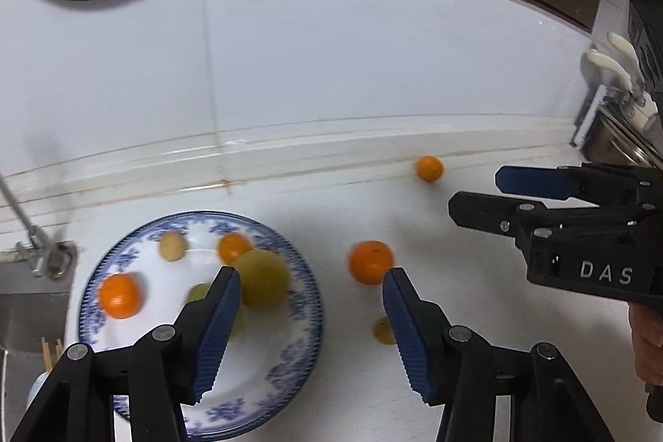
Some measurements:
Question: Is the large orange @ (119, 292)'s center x pixel coordinate greater than the smaller orange @ (370, 258)'s?
Answer: No.

Question: In a horizontally flipped copy of this image, which side of the large orange @ (119, 292) would the smaller orange @ (370, 258) be on, right or left?
Answer: Left.

